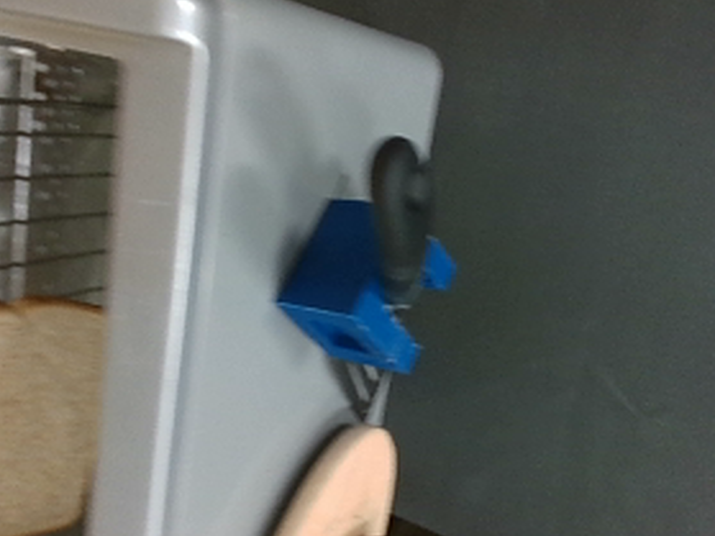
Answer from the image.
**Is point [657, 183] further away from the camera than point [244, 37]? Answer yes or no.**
yes

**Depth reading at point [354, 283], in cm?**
Looks like 27.7 centimeters.

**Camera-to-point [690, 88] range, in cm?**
I'd say 47.6 centimeters.

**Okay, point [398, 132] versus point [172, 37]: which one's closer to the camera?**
Point [172, 37] sits closer.

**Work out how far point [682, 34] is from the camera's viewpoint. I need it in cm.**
Estimated at 47.6 centimeters.

